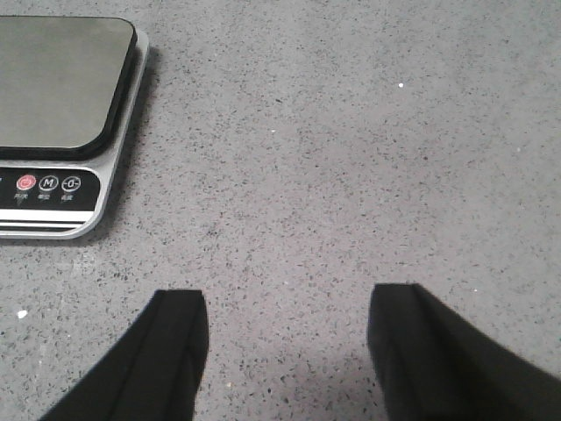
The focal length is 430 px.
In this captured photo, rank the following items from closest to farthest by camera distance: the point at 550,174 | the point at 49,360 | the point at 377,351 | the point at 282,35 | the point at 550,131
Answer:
the point at 377,351 → the point at 49,360 → the point at 550,174 → the point at 550,131 → the point at 282,35

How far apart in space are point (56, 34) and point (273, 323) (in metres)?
0.281

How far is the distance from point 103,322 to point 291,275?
0.376 feet

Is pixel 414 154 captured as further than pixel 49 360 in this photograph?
Yes

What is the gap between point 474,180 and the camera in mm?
319

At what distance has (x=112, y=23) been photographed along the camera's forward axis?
0.354 meters

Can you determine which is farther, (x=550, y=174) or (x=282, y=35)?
(x=282, y=35)

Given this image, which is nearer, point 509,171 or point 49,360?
point 49,360

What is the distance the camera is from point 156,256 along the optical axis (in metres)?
0.279

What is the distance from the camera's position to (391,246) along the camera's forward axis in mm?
287

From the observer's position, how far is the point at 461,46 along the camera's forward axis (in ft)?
1.340

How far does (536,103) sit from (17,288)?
0.413 meters

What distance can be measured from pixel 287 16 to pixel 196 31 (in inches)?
3.59

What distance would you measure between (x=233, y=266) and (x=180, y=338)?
189mm

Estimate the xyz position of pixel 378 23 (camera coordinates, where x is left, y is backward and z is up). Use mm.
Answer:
(-99, -426, 174)

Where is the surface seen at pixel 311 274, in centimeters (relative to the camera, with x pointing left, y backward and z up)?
(-2.2, -27.4, -4.7)

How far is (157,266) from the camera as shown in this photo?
0.903ft

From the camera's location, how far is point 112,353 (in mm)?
84

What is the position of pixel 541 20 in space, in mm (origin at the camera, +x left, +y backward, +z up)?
(-264, -435, 180)

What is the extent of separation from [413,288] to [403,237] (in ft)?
0.631

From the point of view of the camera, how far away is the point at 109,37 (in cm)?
34.5

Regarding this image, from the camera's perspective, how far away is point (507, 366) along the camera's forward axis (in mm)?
75

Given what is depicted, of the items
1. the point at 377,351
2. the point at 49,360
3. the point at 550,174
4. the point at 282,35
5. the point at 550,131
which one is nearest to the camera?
the point at 377,351
